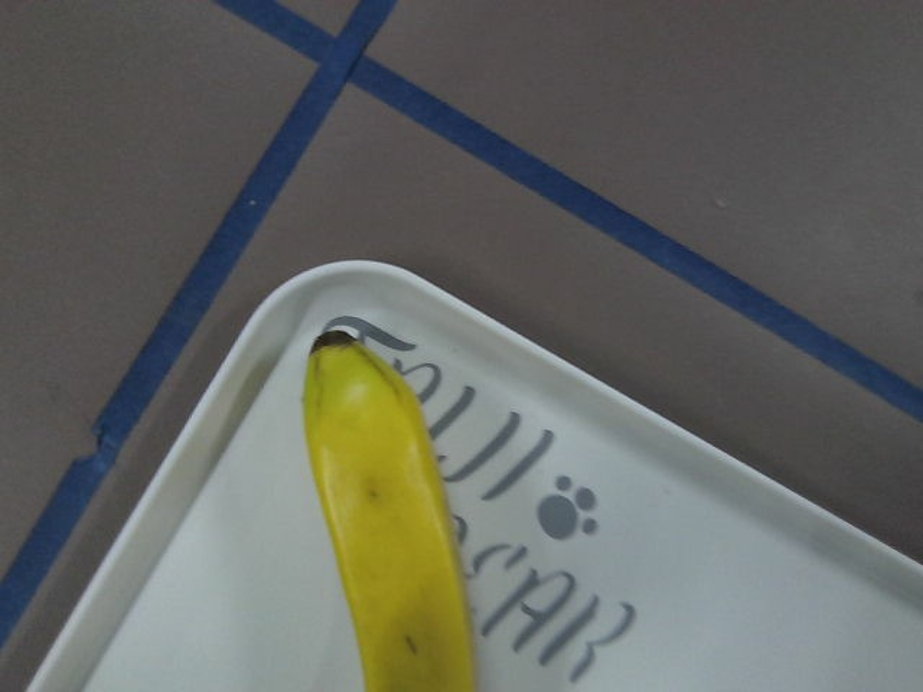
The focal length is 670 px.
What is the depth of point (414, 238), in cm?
22.0
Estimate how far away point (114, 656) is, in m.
0.197
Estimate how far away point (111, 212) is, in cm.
20.7
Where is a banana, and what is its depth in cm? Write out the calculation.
Position in the image: (369, 447)
Opposite edges: (329, 528), (444, 500)
Size in the image = √((444 − 329)² + (528 − 500)²) = 118 px
True size ≈ 3.4 cm
Distance = focal length × true size ÷ size in the image = 670 × 3.4 ÷ 118 = 19.3 cm
